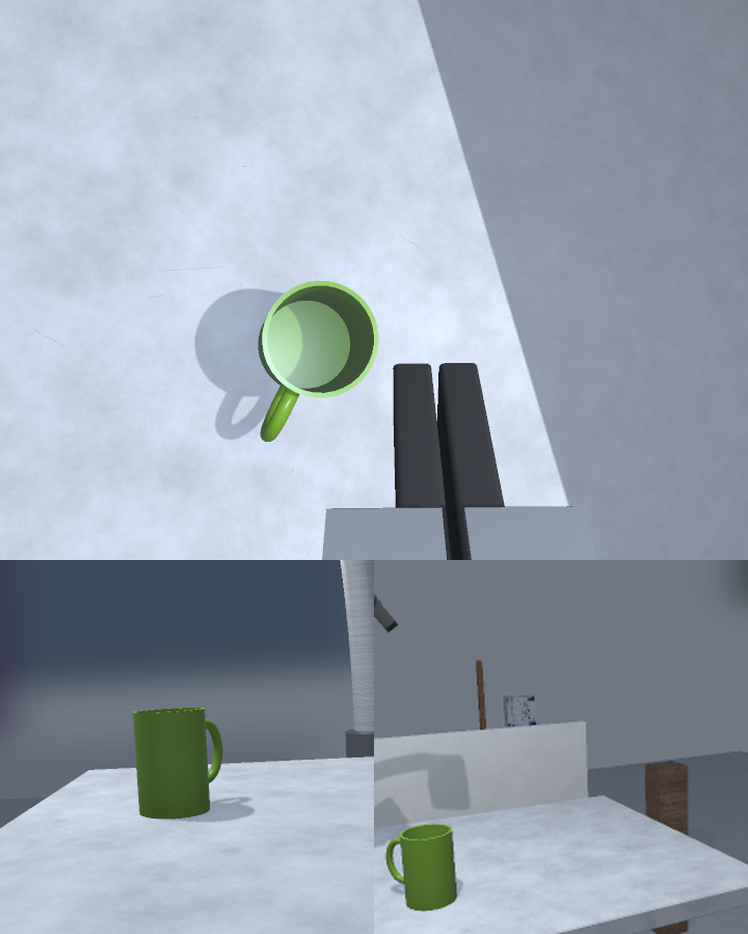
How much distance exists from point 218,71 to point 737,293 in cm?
139.7

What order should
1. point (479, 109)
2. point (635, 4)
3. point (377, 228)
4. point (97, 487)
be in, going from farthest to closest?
1. point (635, 4)
2. point (479, 109)
3. point (377, 228)
4. point (97, 487)

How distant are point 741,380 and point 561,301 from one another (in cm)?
44.9

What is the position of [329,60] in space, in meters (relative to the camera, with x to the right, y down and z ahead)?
(-0.036, -0.175, 0.559)

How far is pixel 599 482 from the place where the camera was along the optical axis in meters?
1.453

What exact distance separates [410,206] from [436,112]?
8.2cm

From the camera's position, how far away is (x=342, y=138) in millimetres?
553

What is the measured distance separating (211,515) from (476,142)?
114.6 cm

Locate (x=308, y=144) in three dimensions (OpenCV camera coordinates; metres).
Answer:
(-0.050, -0.105, 0.547)

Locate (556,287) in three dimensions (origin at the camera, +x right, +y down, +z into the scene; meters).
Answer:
(0.387, 0.016, 1.489)

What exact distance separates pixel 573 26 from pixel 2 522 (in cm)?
149.2

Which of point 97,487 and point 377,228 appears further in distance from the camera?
point 377,228

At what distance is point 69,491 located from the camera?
0.486 m

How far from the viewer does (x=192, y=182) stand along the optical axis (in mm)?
527

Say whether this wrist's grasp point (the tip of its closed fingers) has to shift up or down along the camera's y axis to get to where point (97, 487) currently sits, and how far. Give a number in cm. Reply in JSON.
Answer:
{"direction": "down", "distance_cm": 12.0}

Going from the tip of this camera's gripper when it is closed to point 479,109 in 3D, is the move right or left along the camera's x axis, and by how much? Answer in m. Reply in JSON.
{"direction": "right", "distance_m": 0.212}

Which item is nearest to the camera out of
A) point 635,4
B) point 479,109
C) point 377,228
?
point 377,228

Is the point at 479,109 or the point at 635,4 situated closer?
the point at 479,109

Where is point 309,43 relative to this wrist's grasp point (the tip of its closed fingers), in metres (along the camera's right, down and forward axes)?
(-0.063, -0.211, 0.407)

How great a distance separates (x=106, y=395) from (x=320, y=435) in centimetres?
15.5

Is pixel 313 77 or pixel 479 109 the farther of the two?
pixel 479 109

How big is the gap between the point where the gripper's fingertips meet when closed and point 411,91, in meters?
0.454

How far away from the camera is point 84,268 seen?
505 millimetres

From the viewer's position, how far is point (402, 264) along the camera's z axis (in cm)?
55.0

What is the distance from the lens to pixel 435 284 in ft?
1.813

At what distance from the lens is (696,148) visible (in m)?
1.593

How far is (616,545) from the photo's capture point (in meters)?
1.442
